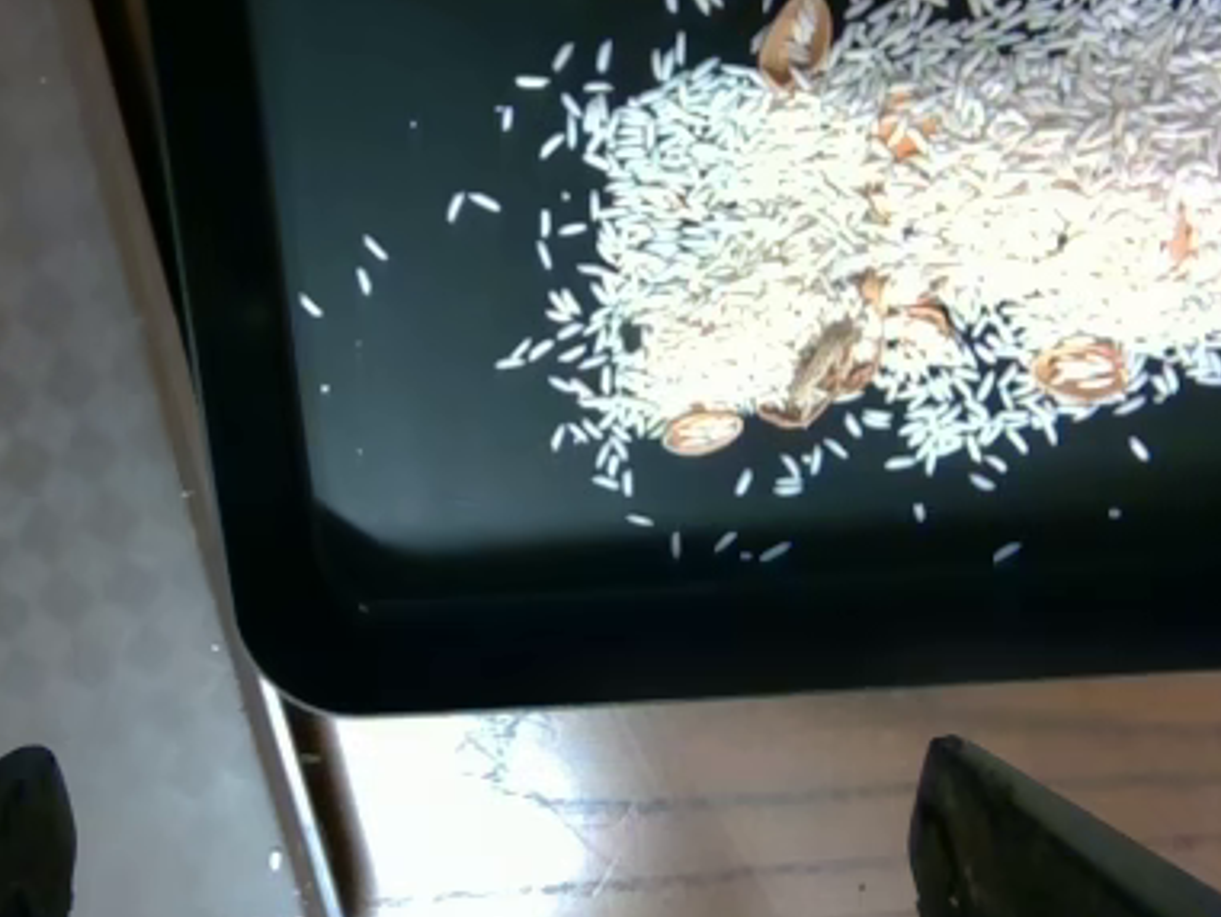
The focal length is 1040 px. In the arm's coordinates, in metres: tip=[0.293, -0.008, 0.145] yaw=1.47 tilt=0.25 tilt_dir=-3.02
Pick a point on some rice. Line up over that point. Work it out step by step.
Rice: pixel (995, 171)
Going straight down, the gripper lands at: (512, 481)
Offset right in the image ~ 0.102 m
Offset up in the image ~ 0.071 m
Image right, in the arm's axes = (cos(yaw), sin(yaw)) = (cos(1.47), sin(1.47)) = (0.101, 0.995)
Image up, in the arm's axes = (-sin(yaw), cos(yaw)) = (-0.995, 0.101)
Move = offset right * image right + offset up * image up = 0.102 * (0.101, 0.995) + 0.071 * (-0.995, 0.101) = (-0.060, 0.109) m
Goal = tip + move = (0.293, -0.008) + (-0.060, 0.109) = (0.233, 0.101) m
Length of the move = sqrt((-0.060)**2 + 0.109**2) = 0.124 m
Already lined up (within 0.02 m)? 0.124 >= 0.02, so no
